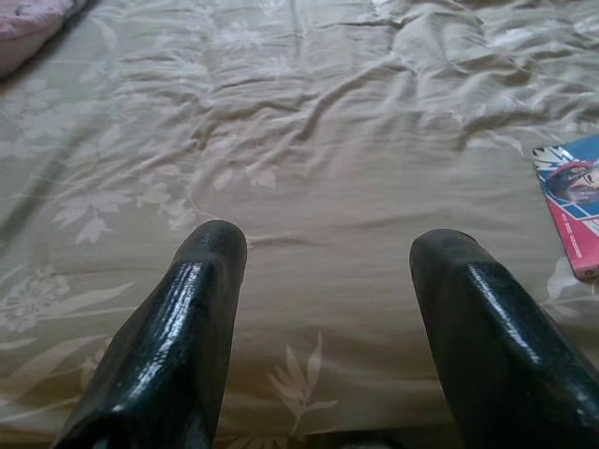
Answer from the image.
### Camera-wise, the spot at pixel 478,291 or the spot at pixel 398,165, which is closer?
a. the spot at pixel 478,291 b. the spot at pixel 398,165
a. the spot at pixel 478,291

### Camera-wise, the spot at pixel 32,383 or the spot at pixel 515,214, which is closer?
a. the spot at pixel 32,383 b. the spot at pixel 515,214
a. the spot at pixel 32,383

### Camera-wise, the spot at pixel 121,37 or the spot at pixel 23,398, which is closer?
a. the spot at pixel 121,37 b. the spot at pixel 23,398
b. the spot at pixel 23,398

